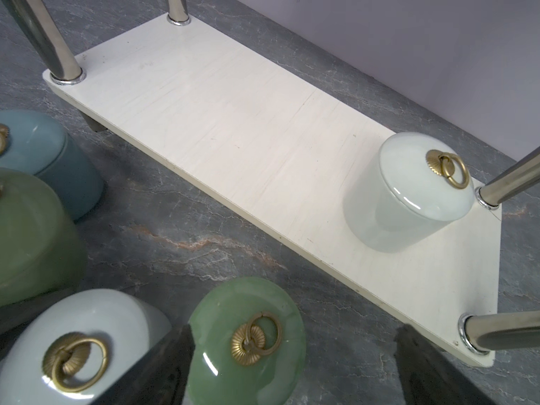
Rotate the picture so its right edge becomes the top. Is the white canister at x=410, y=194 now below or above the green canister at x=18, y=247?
Above
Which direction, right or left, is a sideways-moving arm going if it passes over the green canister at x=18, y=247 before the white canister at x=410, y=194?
Right
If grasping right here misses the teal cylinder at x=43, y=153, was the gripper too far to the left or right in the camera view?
Right
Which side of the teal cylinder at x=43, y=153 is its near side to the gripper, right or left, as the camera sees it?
Right
